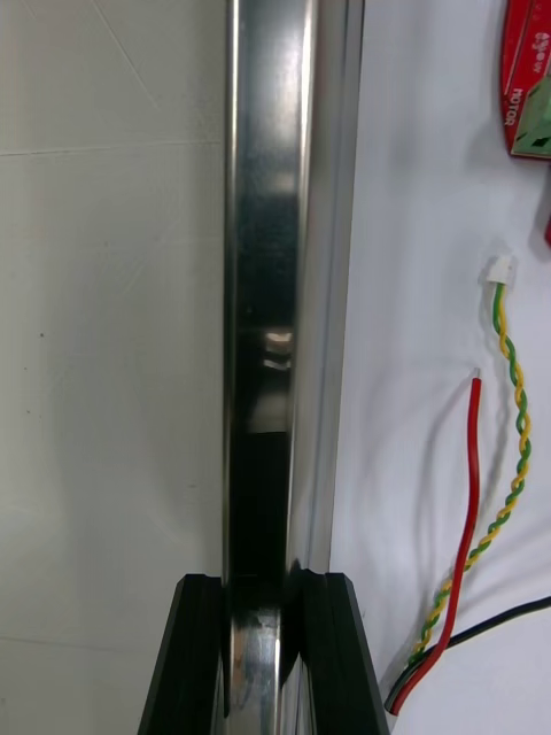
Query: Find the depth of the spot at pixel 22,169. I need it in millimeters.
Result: Approximately 92 mm.
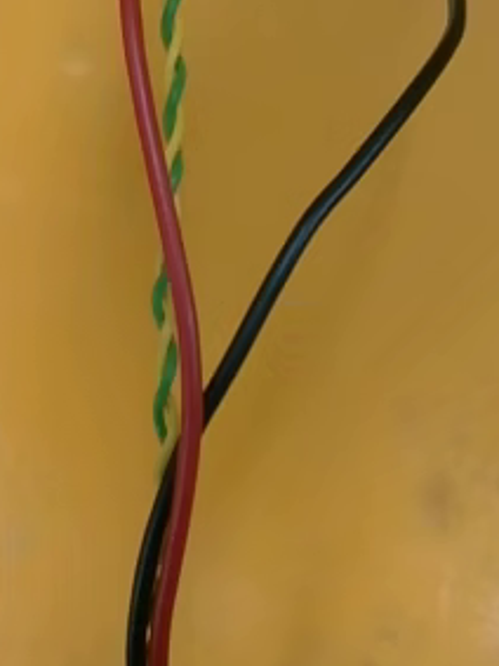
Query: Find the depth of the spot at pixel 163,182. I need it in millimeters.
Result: Approximately 138 mm.
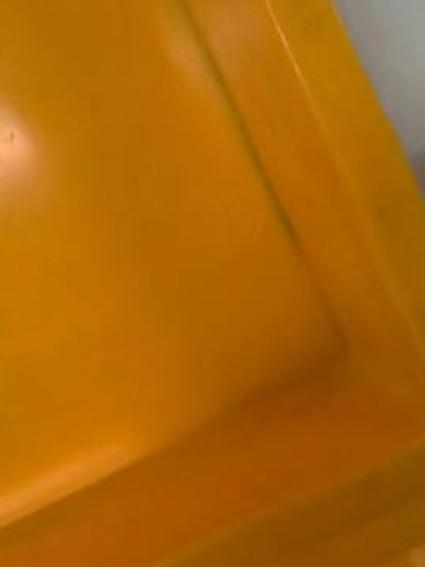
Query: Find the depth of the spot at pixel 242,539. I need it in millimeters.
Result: Approximately 164 mm.
